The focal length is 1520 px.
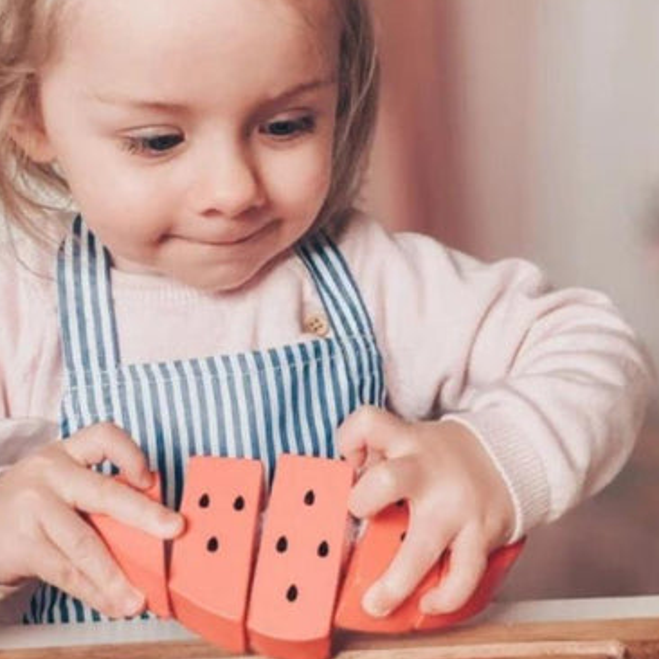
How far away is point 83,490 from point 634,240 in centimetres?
192

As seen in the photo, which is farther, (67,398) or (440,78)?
(440,78)

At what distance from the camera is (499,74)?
245 cm

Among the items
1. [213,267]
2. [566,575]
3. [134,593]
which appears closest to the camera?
[134,593]

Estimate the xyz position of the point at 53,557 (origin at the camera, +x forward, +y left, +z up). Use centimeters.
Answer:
(66, 12, -10)

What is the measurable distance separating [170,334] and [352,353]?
99 mm

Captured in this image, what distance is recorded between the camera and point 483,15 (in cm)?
244

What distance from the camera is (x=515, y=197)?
2488 mm

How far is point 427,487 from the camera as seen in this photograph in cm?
65

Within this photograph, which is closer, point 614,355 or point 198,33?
point 198,33

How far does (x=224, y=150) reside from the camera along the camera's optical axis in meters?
0.69

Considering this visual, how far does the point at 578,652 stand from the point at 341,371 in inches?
8.8

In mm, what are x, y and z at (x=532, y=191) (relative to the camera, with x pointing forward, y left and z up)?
(2487, -328, 223)

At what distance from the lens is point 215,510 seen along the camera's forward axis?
2.05 ft

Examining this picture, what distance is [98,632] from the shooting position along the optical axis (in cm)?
70

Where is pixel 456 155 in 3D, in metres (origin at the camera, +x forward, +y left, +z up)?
(2.36, -0.19, 0.27)

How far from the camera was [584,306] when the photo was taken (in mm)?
829

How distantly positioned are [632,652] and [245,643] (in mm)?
168

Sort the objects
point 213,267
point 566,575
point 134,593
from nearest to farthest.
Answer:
point 134,593 < point 213,267 < point 566,575

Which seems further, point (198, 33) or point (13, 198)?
point (13, 198)

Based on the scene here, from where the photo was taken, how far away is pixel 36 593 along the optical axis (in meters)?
0.82

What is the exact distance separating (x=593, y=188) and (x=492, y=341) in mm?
1684

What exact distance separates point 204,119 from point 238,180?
0.03m
